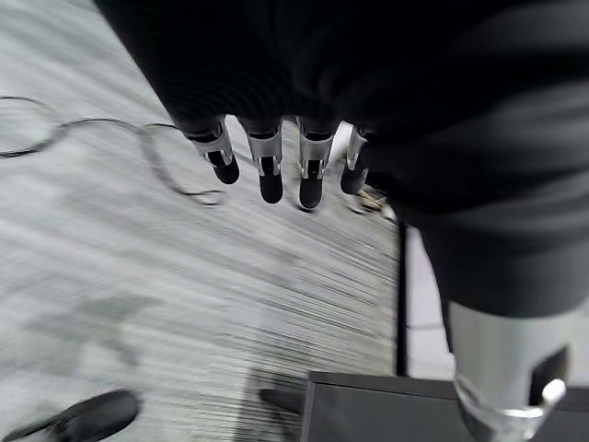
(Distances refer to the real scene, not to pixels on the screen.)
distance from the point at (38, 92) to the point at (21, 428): 61.3 cm.
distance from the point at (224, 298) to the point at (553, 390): 63.2 cm.
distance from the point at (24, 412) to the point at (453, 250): 66.1 cm.
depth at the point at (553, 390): 8.2 cm.
